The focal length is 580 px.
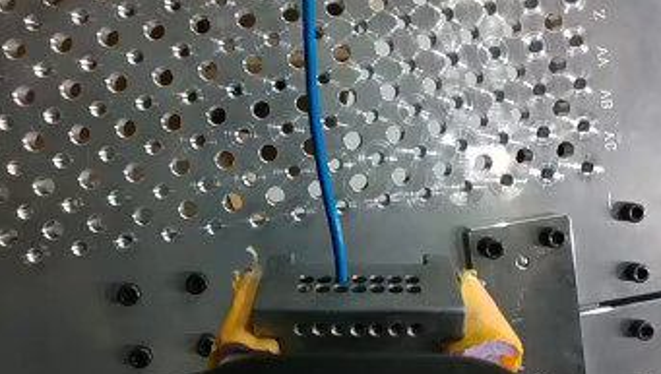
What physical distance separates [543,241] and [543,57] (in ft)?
0.284

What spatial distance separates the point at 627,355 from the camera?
11.36 inches

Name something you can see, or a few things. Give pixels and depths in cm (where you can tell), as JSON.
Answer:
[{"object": "tabletop", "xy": [82, 111], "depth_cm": 26.4}, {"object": "connector", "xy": [353, 301]}, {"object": "blue cable", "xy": [322, 140]}]

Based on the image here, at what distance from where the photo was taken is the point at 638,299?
0.288 metres

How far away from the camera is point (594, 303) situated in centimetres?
28.6

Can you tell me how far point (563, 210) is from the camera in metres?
0.281

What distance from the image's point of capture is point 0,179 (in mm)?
264

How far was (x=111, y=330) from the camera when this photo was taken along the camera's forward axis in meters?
0.272

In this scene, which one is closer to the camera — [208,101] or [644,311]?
[208,101]

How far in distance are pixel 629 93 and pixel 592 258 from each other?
0.267 feet

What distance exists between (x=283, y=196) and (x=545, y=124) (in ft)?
0.423

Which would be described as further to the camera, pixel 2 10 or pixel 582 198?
pixel 582 198

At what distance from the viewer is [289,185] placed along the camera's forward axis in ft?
0.891

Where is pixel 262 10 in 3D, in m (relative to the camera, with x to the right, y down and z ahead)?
(-0.030, -0.078, 0.265)

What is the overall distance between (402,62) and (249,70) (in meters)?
0.070

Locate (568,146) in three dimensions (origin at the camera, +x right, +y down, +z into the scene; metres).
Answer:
(0.115, -0.020, 0.279)

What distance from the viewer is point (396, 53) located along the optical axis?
270mm
